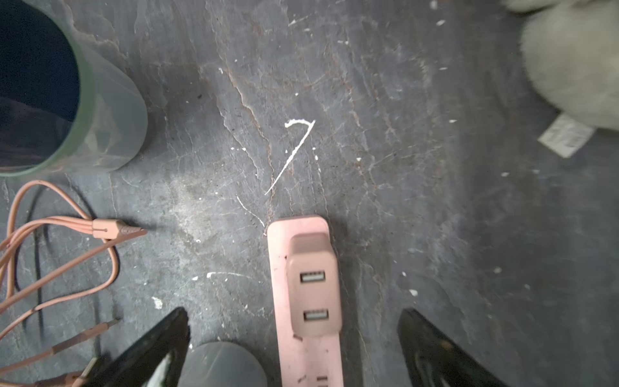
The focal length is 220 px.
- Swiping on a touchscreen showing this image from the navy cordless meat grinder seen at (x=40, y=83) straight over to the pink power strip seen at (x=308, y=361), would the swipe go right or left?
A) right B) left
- A
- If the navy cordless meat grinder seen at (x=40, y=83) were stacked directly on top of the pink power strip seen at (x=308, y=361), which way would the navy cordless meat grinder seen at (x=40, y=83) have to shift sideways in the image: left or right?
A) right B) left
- A
